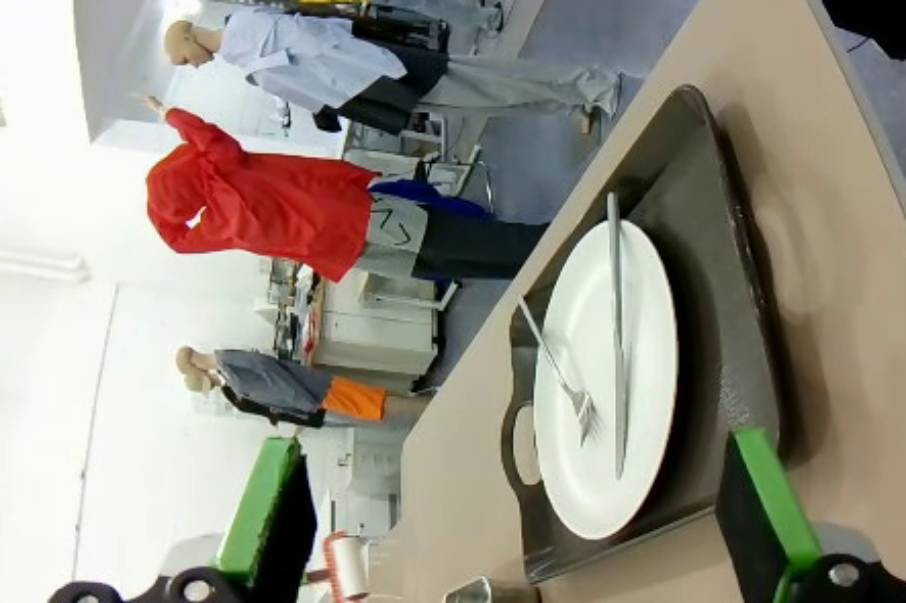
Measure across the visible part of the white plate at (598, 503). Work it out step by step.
Actual size ≈ 25.4 cm
Edges: (605, 223), (605, 536)
Size in pixels = 536 - 223 = 313 px
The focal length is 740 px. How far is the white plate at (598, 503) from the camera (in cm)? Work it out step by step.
Depth = focal length * actual size / size in pixels = 740 * 25.4 / 313 = 60.1 cm
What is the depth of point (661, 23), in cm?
241.2
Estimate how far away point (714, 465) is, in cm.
45.3
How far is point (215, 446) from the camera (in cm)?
501.0
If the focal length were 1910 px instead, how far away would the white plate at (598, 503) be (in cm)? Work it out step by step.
Depth = focal length * actual size / size in pixels = 1910 * 25.4 / 313 = 155.0 cm
